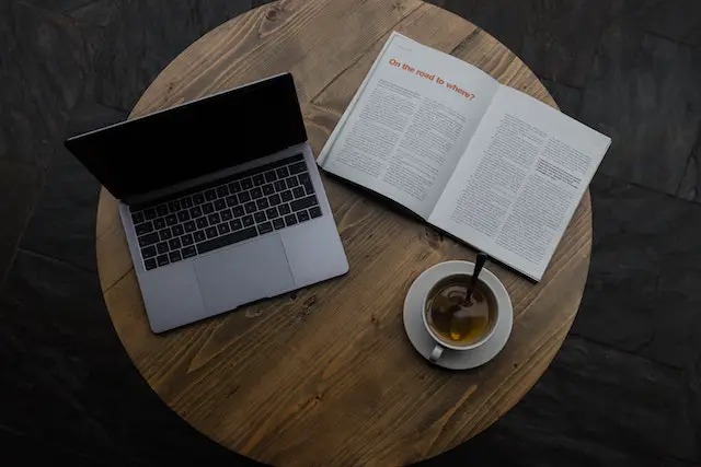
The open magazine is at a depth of 1.59 meters.
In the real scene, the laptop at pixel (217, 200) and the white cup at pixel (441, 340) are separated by 0.38 meters, point to point.
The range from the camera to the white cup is 1.48 meters.
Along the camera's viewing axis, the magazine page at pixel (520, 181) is 1.58 meters out.
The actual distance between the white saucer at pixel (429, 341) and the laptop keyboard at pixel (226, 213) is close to 0.34 meters.
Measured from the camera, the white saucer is 1.53 meters away.
